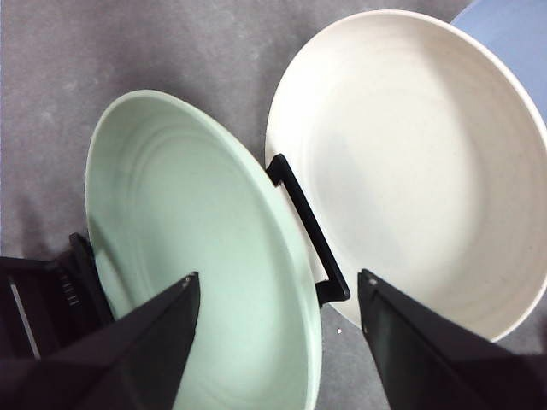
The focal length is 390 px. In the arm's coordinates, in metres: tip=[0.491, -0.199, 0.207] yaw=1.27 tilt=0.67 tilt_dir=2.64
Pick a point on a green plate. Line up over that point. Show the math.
Green plate: pixel (197, 264)
Spot straight below the gripper: (261, 296)
Gap right in the image ≈ -0.034 m
Gap up in the image ≈ 0.021 m
Image right, in the arm's axes = (cos(yaw), sin(yaw)) = (cos(1.27), sin(1.27)) = (0.296, 0.955)
Image up, in the arm's axes = (-sin(yaw), cos(yaw)) = (-0.955, 0.296)
Move = gap right × image right + gap up × image up = -0.034 × (0.296, 0.955) + 0.021 × (-0.955, 0.296) = (-0.030, -0.026) m
Target = tip + move = (0.491, -0.199) + (-0.030, -0.026) = (0.461, -0.225) m
Distance to move = √((-0.030)² + (-0.026)²) = 0.040 m
Already lined up (within 0.02 m)? 0.040 ≥ 0.02, so no
